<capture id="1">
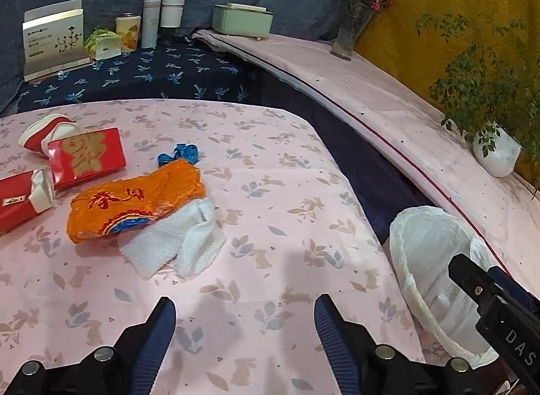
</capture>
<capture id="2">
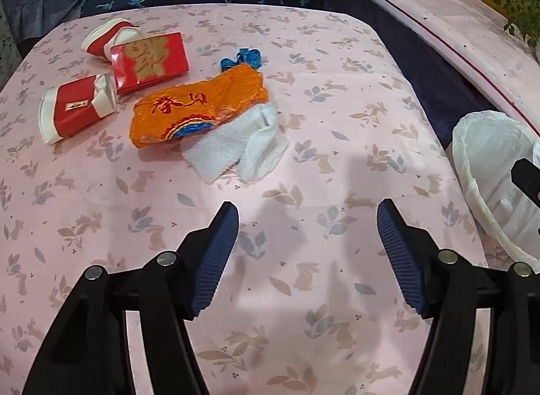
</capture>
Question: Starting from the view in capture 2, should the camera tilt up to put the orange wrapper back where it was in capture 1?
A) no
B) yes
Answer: B)

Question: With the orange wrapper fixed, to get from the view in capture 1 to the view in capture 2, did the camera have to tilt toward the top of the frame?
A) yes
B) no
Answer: B)

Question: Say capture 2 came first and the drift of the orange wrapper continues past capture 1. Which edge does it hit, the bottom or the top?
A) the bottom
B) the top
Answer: A)

